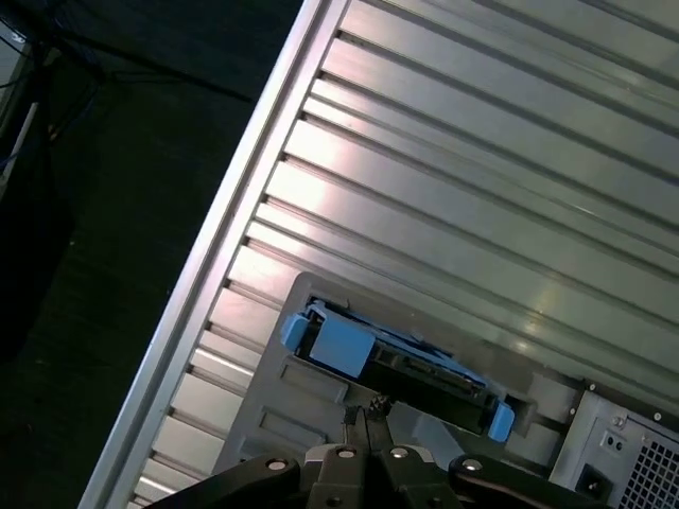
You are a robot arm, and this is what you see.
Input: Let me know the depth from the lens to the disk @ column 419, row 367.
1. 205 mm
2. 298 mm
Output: 1.
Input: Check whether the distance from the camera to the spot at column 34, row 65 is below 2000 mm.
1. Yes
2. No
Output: 1.
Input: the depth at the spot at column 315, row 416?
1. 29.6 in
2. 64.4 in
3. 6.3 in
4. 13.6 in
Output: 4.
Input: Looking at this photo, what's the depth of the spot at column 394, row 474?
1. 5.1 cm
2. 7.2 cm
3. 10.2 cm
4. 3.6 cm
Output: 3.
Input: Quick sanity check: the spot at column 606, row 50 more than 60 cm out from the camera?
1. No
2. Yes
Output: 1.
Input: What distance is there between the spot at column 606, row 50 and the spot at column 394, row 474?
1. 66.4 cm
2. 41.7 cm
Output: 2.
